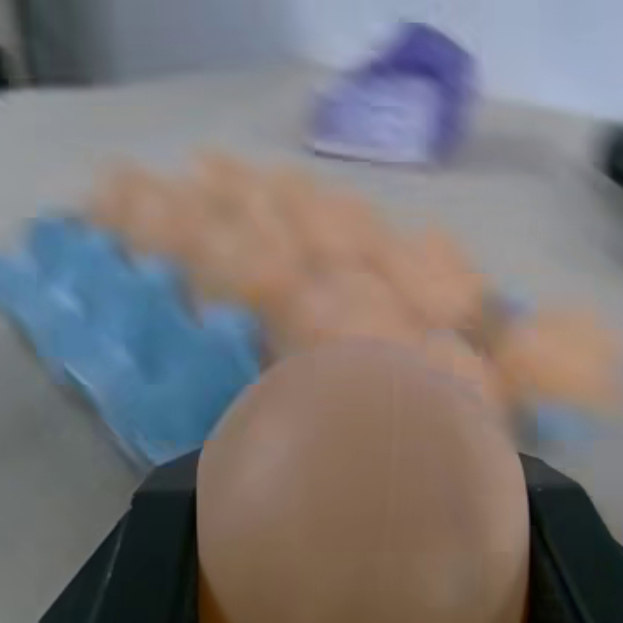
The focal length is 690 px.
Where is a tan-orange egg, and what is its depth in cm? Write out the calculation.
Position in the image: (362, 498)
Opposite edges: (199, 553), (528, 553)
Size in the image = 528 - 199 = 329 px
Actual size ≈ 3.2 cm
Depth = focal length · actual size / size in the image = 690 · 3.2 / 329 = 6.7 cm
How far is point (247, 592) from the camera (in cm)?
6.4
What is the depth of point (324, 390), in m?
0.070
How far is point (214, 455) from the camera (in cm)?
7.2
